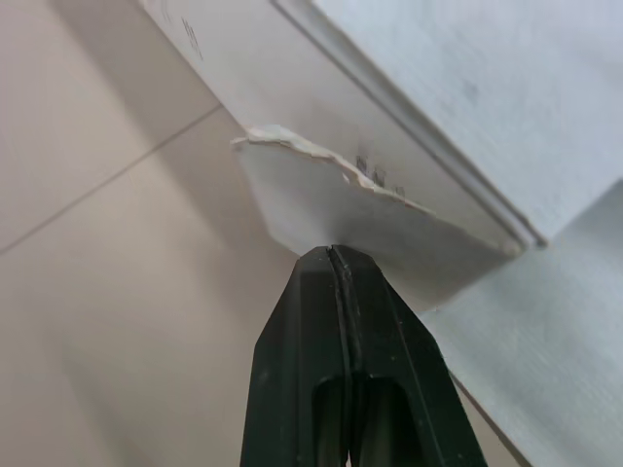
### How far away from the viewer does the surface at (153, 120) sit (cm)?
17.5cm

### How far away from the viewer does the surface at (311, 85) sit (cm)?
8.0cm

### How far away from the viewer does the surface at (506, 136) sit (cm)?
6.5cm

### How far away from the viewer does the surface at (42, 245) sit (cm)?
15.4cm

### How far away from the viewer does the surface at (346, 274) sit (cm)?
7.5cm

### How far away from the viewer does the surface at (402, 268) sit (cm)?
8.7cm

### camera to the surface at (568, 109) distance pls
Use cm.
6.8cm

